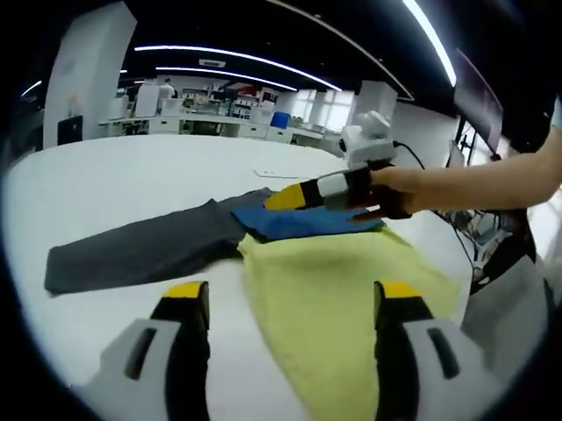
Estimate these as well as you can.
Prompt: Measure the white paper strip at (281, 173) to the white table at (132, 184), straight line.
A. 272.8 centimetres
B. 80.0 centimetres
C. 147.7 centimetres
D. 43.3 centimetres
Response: D

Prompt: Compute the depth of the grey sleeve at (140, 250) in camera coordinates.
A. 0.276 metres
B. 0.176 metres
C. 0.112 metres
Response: B

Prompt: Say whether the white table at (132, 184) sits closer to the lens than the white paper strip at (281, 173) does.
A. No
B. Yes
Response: B

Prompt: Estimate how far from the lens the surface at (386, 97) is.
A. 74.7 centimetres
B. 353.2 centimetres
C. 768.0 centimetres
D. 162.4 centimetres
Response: B

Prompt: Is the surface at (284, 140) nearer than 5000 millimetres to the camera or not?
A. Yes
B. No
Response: A

